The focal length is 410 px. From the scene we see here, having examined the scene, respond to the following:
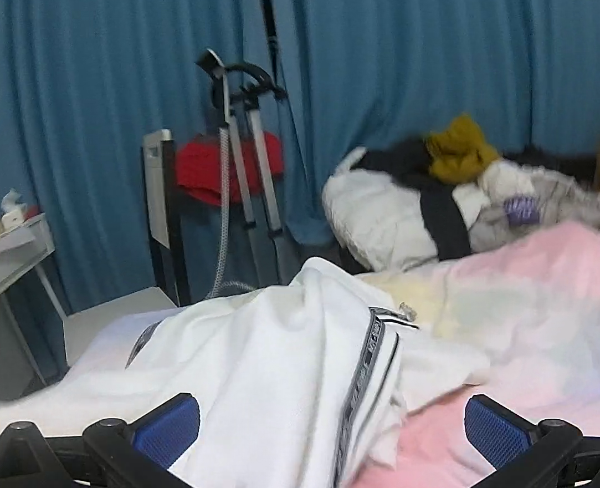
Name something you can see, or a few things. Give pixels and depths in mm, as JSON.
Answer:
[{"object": "tripod", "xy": [246, 173], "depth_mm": 1414}]

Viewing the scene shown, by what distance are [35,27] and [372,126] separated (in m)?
1.493

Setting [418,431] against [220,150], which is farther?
[220,150]

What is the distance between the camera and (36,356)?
1719mm

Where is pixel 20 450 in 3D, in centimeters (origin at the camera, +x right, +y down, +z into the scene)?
(-6.7, 4.5, 7.3)

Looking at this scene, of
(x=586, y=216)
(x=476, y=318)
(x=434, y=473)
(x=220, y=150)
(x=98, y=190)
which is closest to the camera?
(x=434, y=473)

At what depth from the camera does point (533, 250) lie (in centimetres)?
60.5

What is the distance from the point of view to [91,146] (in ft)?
4.978

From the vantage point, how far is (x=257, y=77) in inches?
45.02

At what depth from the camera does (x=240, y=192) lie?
1.474 metres

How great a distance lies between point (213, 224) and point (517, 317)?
1253 mm

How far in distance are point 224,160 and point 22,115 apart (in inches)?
40.37

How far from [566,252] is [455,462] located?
16.62 inches

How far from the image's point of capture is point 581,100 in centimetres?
147.5

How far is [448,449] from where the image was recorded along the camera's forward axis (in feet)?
1.068

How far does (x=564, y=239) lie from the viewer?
0.596 m

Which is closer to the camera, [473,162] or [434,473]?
[434,473]

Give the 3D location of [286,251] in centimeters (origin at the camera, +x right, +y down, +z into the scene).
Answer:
(-4.7, 2.6, 147.8)
